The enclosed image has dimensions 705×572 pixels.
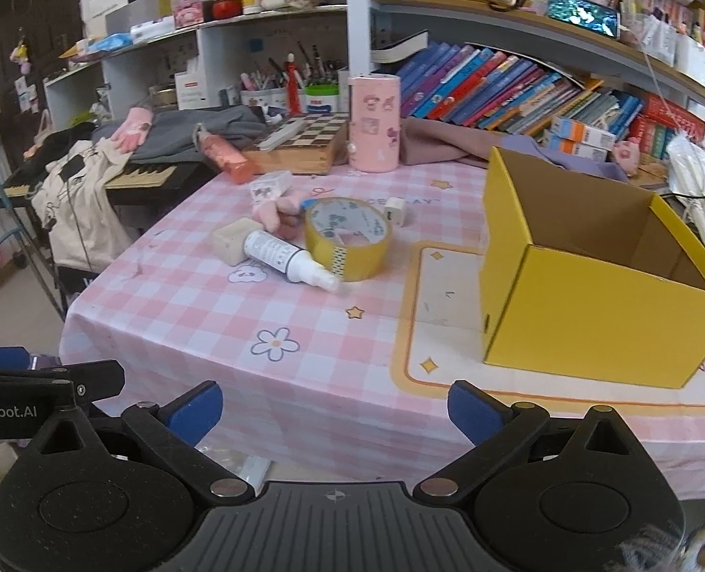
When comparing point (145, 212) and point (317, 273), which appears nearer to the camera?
point (317, 273)

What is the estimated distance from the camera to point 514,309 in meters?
0.226

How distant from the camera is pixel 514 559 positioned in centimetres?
3.7

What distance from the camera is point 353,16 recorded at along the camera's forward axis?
0.530 m

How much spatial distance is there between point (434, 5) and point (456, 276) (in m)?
0.538

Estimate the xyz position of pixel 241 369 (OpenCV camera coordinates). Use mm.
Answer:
(-85, 64, 262)

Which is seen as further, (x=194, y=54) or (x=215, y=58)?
(x=194, y=54)

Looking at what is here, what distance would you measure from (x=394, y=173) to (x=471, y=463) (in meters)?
0.542

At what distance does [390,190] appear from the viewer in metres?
0.506

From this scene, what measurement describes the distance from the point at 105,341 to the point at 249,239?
0.633 ft

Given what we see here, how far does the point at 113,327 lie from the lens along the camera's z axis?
292 millimetres

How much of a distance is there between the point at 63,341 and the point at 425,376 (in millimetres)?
414

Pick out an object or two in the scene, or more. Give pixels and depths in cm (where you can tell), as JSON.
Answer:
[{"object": "yellow box", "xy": [585, 286], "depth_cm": 19.8}, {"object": "small white charger", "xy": [395, 210]}, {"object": "cream mat", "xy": [441, 324], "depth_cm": 30.2}, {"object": "pink plush toy", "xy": [273, 210], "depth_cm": 37.8}, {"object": "white spray bottle", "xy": [287, 260], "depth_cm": 32.4}, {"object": "tape roll", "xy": [349, 238]}]

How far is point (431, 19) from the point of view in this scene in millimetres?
669

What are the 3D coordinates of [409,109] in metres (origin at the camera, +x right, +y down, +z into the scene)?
(0.125, -0.379, 0.701)

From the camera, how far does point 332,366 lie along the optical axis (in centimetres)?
26.7

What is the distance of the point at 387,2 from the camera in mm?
522

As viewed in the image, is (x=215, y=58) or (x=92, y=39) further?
(x=92, y=39)
